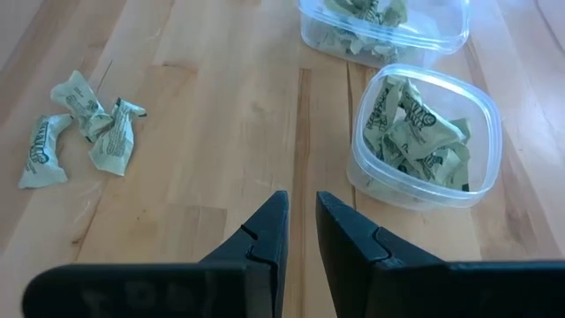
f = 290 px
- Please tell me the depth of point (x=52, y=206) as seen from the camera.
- 19.1 cm
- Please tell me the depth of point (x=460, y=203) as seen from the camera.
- 15.3 cm
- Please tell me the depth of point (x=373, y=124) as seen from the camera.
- 20.4 cm
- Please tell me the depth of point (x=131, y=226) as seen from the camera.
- 18.9 cm
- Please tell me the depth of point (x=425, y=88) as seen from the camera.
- 19.2 cm
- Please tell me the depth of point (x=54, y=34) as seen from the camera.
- 25.9 cm
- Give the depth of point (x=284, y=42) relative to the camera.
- 27.3 cm
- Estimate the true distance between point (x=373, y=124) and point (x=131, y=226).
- 17.8 cm
